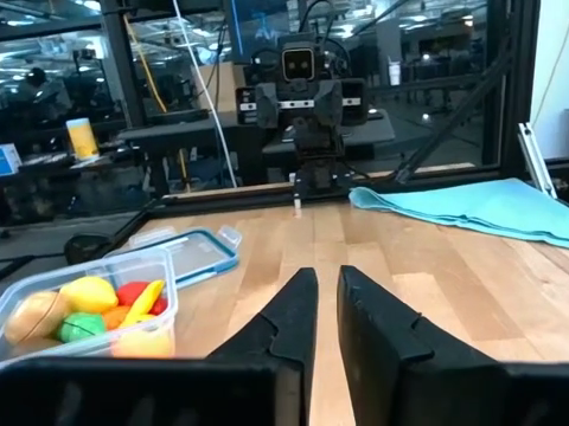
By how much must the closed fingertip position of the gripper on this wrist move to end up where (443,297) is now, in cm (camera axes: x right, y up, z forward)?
(15.8, -7.0, 29.5)

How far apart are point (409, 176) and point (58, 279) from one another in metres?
0.595

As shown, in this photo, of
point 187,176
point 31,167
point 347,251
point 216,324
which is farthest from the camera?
point 187,176

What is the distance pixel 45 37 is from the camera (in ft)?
10.880

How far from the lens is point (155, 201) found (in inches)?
33.65

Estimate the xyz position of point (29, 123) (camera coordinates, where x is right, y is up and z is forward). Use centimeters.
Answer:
(-224.2, 78.6, 340.3)

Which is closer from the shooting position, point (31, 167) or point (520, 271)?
point (520, 271)

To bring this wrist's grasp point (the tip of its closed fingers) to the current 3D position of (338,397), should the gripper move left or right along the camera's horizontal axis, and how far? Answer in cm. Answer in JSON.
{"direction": "right", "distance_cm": 3.0}

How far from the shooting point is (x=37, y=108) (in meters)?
3.397

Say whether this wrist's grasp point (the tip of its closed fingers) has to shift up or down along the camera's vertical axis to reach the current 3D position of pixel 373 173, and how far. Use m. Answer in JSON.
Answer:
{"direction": "up", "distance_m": 0.102}

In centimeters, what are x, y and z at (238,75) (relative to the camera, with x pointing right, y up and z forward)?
(-15.1, 45.8, 128.1)

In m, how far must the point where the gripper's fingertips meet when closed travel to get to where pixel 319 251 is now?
0.445

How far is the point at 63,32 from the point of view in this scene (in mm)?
3309

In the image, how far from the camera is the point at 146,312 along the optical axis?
376 mm

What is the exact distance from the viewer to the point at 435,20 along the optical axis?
3025 millimetres

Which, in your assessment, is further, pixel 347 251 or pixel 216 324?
pixel 347 251

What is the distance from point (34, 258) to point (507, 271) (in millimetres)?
3268

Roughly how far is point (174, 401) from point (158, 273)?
1.471 feet

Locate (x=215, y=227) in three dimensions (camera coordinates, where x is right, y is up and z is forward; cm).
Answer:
(-12.4, -2.7, 69.6)

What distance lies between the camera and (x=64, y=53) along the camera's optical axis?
3.350 metres

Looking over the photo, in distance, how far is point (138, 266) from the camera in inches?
18.11

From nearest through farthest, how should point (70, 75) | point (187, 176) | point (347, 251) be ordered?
1. point (347, 251)
2. point (187, 176)
3. point (70, 75)

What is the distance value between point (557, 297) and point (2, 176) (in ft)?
7.754

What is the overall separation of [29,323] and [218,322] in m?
0.177

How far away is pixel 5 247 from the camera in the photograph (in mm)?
3204

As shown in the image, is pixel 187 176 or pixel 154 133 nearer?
pixel 154 133

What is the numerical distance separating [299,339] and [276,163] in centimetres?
101.6
